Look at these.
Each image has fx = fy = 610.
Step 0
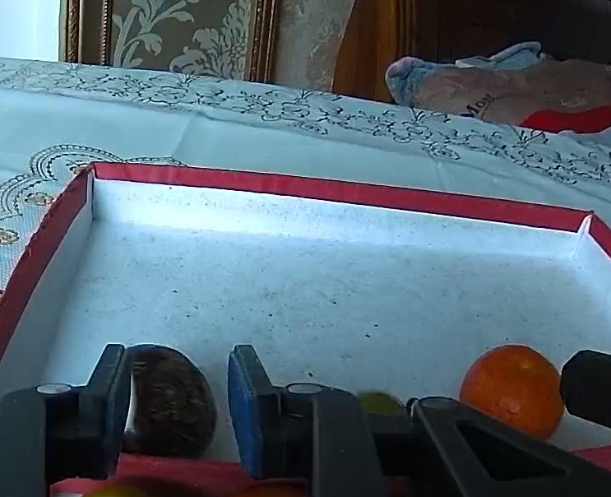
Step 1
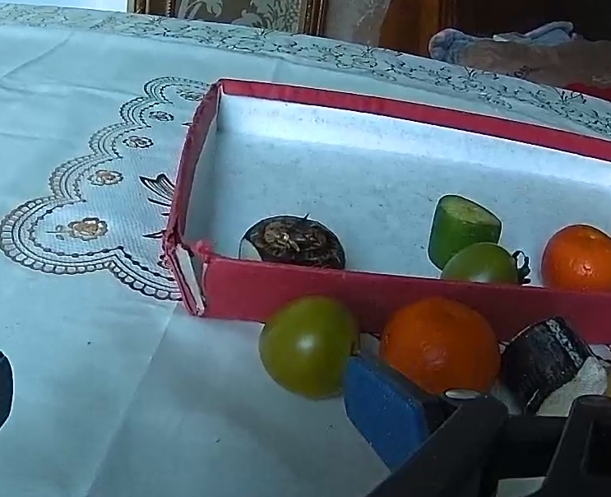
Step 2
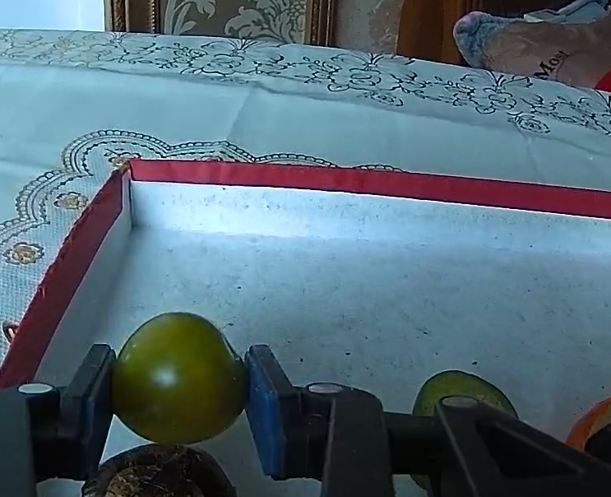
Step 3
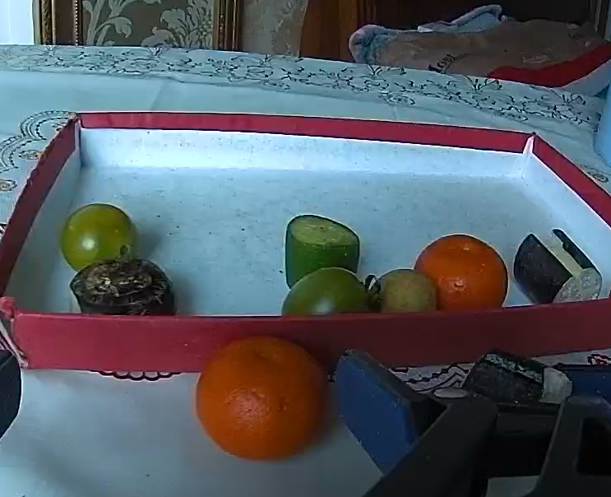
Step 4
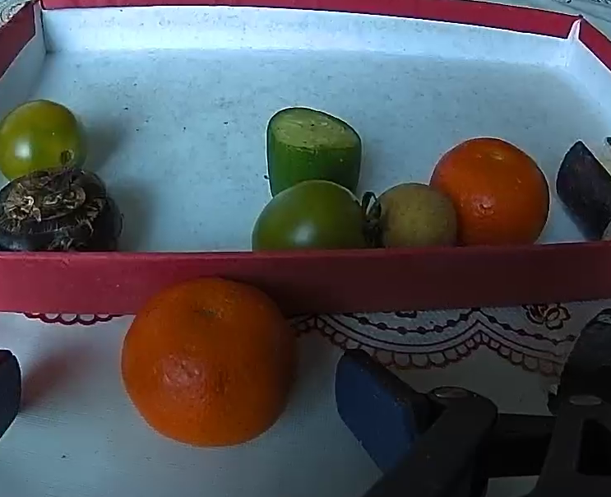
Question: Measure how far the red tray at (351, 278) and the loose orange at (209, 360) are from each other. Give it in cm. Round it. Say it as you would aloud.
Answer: Five centimetres.

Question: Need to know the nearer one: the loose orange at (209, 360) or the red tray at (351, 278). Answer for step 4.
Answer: The loose orange.

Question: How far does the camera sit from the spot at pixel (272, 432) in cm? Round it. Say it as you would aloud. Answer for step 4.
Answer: Fifteen centimetres.

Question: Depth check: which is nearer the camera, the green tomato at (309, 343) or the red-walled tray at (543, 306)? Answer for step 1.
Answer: The green tomato.

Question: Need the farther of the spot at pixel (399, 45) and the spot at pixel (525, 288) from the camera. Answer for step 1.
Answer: The spot at pixel (399, 45).

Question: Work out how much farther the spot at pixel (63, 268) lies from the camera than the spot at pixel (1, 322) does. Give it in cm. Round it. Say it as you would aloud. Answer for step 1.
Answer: Four centimetres.

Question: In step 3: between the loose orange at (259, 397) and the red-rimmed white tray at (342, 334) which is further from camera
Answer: The red-rimmed white tray.

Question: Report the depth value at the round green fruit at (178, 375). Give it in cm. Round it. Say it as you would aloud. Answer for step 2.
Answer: Thirteen centimetres.

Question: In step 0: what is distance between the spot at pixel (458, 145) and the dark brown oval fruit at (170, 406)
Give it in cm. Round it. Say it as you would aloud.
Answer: Forty-five centimetres.

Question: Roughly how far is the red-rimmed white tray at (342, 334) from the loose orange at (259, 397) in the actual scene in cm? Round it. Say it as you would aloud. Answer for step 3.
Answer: Five centimetres.

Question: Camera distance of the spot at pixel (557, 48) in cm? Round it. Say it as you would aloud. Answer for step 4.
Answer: Thirty-four centimetres.

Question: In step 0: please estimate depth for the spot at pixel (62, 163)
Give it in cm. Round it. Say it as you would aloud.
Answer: Thirty-nine centimetres.

